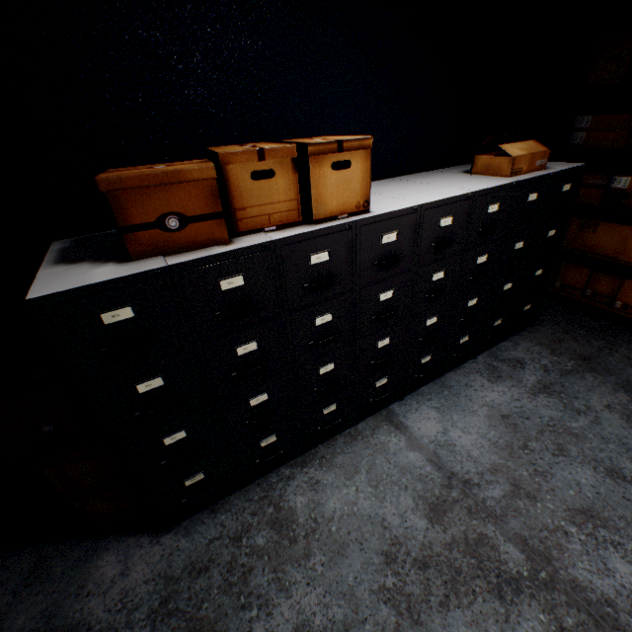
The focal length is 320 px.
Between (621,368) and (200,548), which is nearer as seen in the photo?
(200,548)

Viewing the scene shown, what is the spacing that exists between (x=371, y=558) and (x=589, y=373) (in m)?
2.08

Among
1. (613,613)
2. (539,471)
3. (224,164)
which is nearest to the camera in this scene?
(224,164)

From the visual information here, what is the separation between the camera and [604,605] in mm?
1262

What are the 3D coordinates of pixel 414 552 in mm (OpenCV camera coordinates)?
(453, 1091, 1458)

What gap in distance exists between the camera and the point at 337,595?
52.9 inches

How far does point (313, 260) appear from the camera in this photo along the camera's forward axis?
1360mm

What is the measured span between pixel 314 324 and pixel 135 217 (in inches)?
33.1

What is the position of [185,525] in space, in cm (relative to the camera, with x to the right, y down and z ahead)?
(-67, 108, 162)

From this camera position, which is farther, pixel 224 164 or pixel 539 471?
pixel 539 471

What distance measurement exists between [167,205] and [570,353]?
301 cm

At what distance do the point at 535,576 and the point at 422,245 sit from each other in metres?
1.57

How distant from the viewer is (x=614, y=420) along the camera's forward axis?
1.98 metres

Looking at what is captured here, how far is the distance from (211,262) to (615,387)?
9.09 feet

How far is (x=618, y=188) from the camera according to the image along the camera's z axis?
2504mm

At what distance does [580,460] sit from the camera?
1.77 meters

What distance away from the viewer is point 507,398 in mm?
2184

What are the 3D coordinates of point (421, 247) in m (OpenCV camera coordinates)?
(0.56, -0.36, 1.68)

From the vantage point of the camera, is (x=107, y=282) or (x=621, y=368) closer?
(x=107, y=282)

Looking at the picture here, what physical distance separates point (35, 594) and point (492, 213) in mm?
2992

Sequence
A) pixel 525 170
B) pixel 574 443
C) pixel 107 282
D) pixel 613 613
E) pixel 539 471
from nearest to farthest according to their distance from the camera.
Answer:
pixel 107 282
pixel 613 613
pixel 539 471
pixel 574 443
pixel 525 170

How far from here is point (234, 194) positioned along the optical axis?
1.21m

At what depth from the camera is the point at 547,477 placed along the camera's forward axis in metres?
1.71
